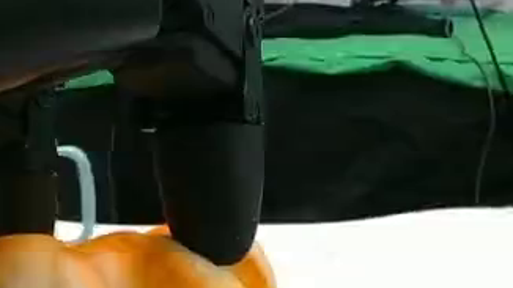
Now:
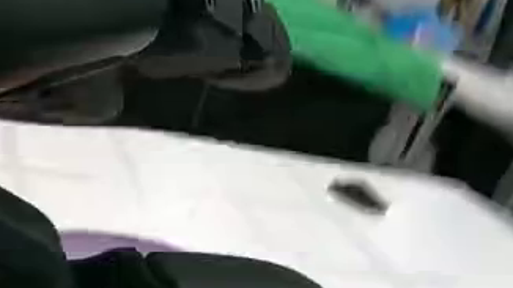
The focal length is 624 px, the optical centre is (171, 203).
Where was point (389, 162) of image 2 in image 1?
out of view
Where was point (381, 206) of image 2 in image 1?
out of view
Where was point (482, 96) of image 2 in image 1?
out of view
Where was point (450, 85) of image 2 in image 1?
out of view
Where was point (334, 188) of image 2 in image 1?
out of view
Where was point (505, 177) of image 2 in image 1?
out of view
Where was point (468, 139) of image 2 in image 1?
out of view
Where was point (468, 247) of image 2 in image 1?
out of view
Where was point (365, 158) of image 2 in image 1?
out of view
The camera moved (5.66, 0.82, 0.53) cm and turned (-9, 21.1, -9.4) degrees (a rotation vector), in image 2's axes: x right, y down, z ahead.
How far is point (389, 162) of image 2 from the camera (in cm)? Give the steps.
Match in image 1: out of view, so can't triangulate
Estimated depth ≈ 94.6 cm
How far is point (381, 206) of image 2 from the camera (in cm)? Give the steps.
Match in image 1: out of view, so can't triangulate
Estimated depth ≈ 59.9 cm
